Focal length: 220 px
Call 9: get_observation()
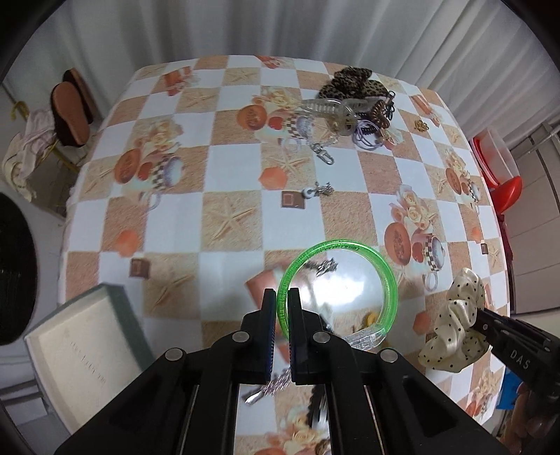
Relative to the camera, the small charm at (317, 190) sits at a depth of 9 in.
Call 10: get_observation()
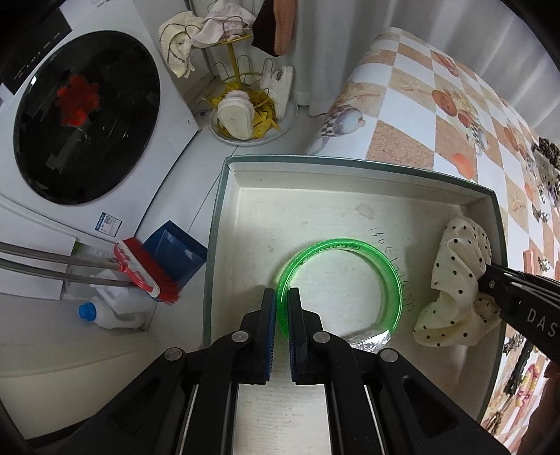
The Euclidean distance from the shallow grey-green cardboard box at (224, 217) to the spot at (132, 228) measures 31 in.
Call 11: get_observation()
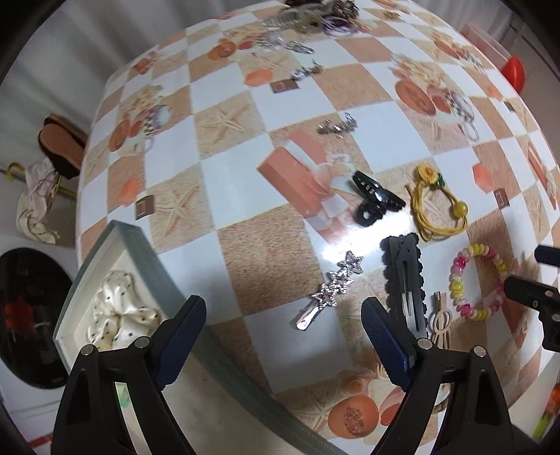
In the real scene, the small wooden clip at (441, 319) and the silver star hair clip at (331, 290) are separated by 4 in, point to point.
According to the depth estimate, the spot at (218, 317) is 6 in from the camera.
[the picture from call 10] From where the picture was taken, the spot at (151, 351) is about 23 in away.
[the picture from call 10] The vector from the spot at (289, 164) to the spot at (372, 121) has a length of 4 in.
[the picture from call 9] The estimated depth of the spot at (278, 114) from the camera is 10 in.
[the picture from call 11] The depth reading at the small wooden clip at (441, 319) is 5 in.
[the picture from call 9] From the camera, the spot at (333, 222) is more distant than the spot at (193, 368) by 6 in.
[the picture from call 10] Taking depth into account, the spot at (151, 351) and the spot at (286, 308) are 30 in apart.
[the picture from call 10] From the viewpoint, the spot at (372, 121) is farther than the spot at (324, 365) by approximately 4 in.
